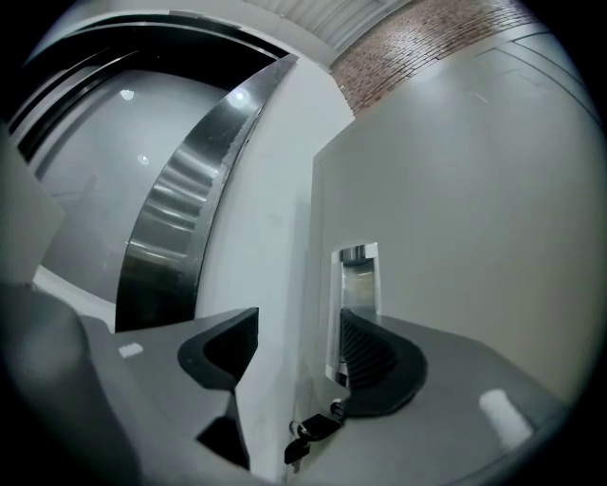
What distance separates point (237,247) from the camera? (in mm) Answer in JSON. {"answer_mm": 159}
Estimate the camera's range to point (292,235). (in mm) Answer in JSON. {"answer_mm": 213}
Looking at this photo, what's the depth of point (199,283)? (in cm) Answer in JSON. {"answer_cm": 12.2}
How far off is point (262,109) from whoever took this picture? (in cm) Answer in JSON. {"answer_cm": 22.9}
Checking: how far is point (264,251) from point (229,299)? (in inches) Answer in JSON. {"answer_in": 2.8}
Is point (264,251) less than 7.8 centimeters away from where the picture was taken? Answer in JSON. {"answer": false}
